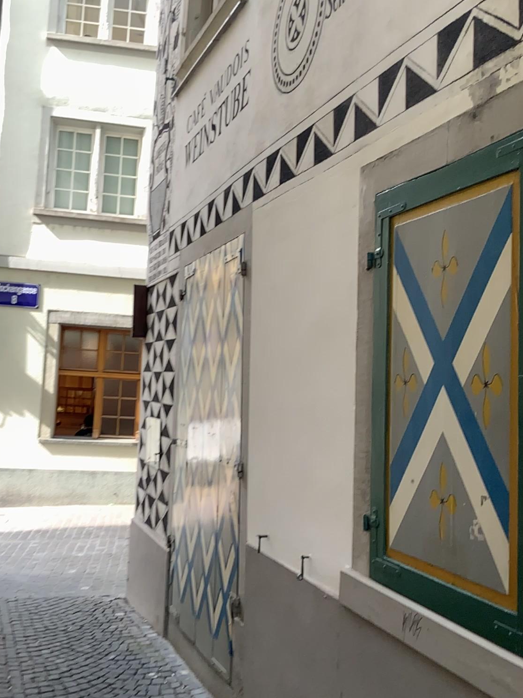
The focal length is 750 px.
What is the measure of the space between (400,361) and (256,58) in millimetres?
2530

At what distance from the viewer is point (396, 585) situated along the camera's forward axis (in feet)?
9.05

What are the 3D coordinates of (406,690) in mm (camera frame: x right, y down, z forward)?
(513, 1206, 2632)

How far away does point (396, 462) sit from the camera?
2.81m

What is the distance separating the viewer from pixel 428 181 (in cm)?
268

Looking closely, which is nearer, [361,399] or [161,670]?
[361,399]

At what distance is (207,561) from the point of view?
484cm

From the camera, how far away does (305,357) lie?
3.64 meters

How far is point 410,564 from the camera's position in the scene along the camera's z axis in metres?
2.69

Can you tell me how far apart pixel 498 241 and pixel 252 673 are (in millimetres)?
2854

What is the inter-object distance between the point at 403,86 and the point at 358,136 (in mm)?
384

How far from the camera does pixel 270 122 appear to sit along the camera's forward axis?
4169mm

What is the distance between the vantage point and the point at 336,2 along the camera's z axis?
11.3ft

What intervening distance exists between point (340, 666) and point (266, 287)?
1.98 metres

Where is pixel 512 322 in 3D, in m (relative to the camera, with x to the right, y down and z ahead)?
(0.75, -0.08, 2.22)

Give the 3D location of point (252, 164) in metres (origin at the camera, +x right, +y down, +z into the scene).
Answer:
(-0.05, -1.09, 4.41)

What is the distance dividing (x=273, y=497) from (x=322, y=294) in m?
1.16

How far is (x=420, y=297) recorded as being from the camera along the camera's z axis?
2.69 meters

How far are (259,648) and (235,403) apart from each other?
1404 mm
